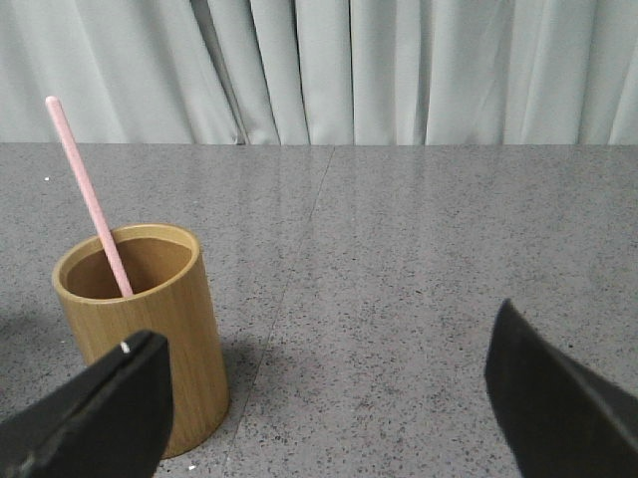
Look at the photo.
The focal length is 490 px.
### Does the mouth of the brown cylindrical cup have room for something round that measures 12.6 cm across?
No.

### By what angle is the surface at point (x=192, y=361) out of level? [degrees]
Around 89 degrees.

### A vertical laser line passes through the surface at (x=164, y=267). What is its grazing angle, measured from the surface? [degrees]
Around 5 degrees.

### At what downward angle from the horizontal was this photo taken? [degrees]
Around 32 degrees.

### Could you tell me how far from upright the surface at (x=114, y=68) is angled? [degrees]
Around 2 degrees.

